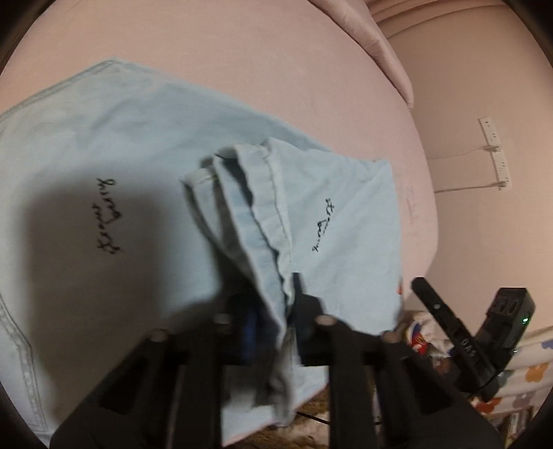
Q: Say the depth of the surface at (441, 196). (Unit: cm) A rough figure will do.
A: The depth is 87 cm.
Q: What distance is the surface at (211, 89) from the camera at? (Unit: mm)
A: Depth: 109 mm.
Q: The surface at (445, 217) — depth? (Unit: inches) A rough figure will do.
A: Roughly 34 in.
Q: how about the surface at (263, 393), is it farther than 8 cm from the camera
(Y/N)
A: Y
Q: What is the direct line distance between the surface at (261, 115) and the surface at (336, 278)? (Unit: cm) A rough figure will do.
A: Best guess: 12 cm.
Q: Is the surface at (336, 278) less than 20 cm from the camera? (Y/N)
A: Y
